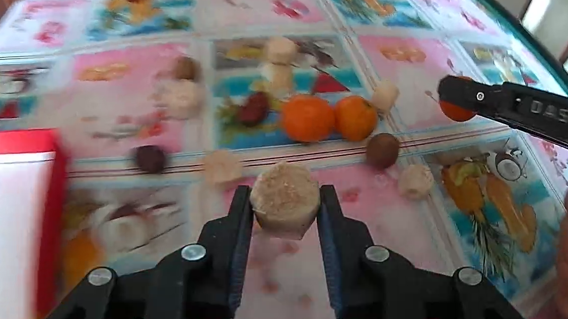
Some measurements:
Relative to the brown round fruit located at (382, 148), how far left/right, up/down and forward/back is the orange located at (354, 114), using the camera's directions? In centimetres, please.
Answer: 1.7 cm left, 2.2 cm up and 0.9 cm forward
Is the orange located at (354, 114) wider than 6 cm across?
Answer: no
